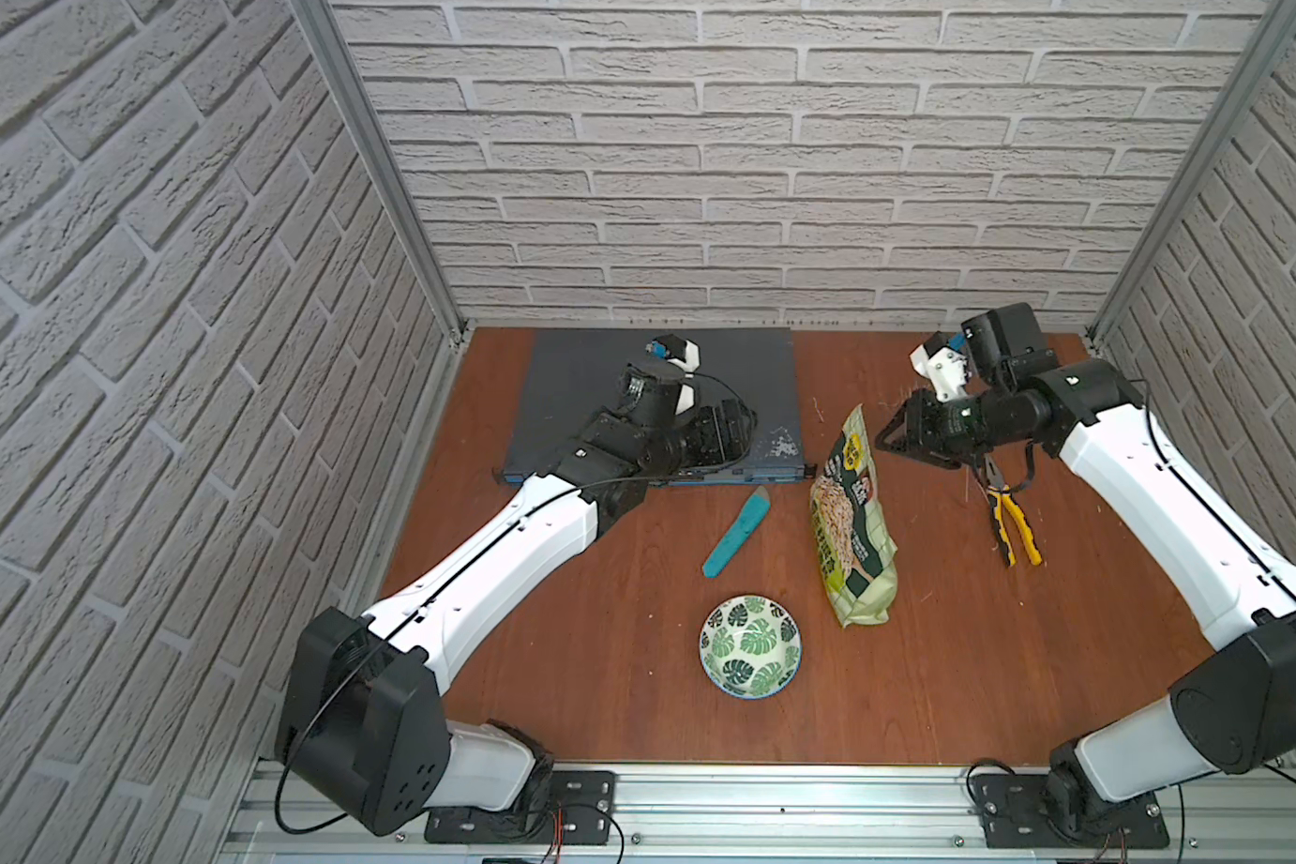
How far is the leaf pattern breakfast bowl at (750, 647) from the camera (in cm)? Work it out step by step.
Real size ≈ 12.8 cm
Endpoints: (698, 647), (802, 647)
Apparent size = 802 − 698 = 104 px
Focal length ≈ 680 px
Distance from the camera = focal length × real size / apparent size = 680 × 12.8 / 104 = 83.7 cm
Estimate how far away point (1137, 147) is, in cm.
99.7
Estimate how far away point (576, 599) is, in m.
0.92
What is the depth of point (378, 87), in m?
0.93
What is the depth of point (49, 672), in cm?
54.0
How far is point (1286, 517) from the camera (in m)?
0.84
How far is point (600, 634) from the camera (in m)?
0.88
